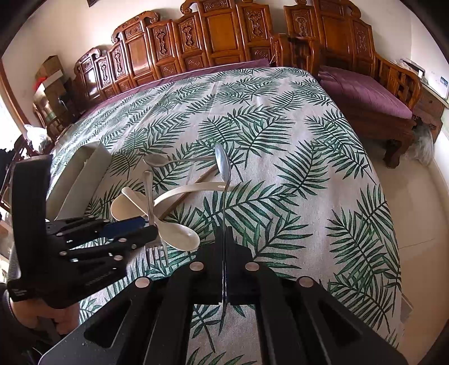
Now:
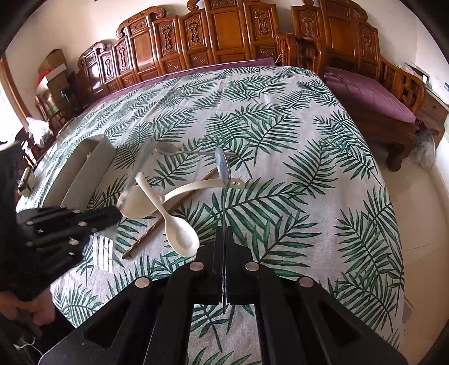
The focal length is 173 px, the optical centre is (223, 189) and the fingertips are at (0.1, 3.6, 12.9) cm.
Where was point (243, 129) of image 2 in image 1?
[234, 132]
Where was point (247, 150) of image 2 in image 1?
[238, 153]
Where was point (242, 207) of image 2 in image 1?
[233, 210]
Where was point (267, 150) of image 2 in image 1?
[258, 152]
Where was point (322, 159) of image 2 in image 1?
[314, 159]
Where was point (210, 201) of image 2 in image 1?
[202, 205]
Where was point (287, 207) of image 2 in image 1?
[277, 209]
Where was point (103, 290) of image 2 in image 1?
[101, 293]
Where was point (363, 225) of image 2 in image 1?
[356, 225]
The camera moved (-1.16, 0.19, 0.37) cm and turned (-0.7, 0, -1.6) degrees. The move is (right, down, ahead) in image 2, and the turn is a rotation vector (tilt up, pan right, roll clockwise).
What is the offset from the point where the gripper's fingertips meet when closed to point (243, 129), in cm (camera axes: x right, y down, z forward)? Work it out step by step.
In image 1: (234, 132)
Lens distortion: small
Without the rotation = (234, 132) rotated by (0.7, 0, 1.6) degrees = (236, 130)
Shift in x = 236 - 243 = -7 px, too small to triangulate
Estimated depth ≈ 29.1 cm
Right of the camera ≈ 3.4 cm
Down from the camera ≈ -10.6 cm
Offset = (right, down, depth) - fingertips = (3.4, -10.6, 29.1) - (0.1, 3.6, 12.9) = (3.3, -14.2, 16.2) cm
Would the fingertips close on that exact spot? no
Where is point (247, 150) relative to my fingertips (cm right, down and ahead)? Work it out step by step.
In image 1: (238, 153)
Lens distortion: small
Without the rotation = (238, 153) rotated by (0.7, 0, 1.6) degrees = (239, 151)
Shift in x = 239 - 247 = -8 px, too small to triangulate
Estimated depth ≈ 25.8 cm
Right of the camera ≈ 3.6 cm
Down from the camera ≈ -6.0 cm
Offset = (right, down, depth) - fingertips = (3.6, -6.0, 25.8) - (0.1, 3.6, 12.9) = (3.5, -9.6, 12.9) cm
Would the fingertips close on that exact spot? no
